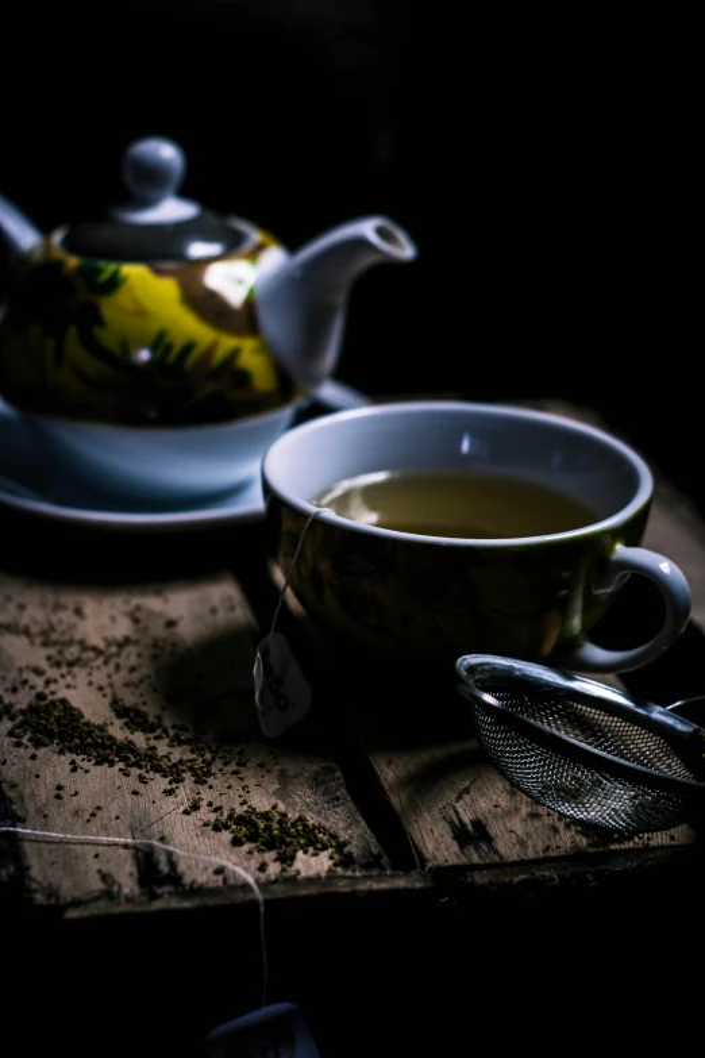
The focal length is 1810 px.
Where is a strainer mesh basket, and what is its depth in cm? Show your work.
Location: (584, 761)
Endpoints: (473, 707), (686, 804)
Size in pixels = √((686 - 473)² + (804 - 707)²) = 234 px
Actual size ≈ 6.0 cm
Distance = focal length × actual size / size in pixels = 1810 × 6.0 / 234 = 46.4 cm
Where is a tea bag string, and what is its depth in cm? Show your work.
Location: (293, 564)
Endpoints: (269, 633), (318, 507)
Size in pixels = √((318 - 269)² + (633 - 507)²) = 135 px
Actual size ≈ 3.6 cm
Distance = focal length × actual size / size in pixels = 1810 × 3.6 / 135 = 48.3 cm
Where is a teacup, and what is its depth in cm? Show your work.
Location: (465, 534)
Endpoints: (266, 497), (684, 574)
Size in pixels = √((684 - 266)² + (574 - 497)²) = 425 px
Actual size ≈ 11.8 cm
Distance = focal length × actual size / size in pixels = 1810 × 11.8 / 425 = 50.3 cm
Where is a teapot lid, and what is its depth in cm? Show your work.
Location: (155, 215)
Endpoints: (70, 227), (250, 227)
Size in pixels = 250 - 70 = 180 px
Actual size ≈ 6.0 cm
Distance = focal length × actual size / size in pixels = 1810 × 6.0 / 180 = 60.3 cm
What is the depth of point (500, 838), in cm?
46.0
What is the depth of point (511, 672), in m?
0.466
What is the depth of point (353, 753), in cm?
50.8
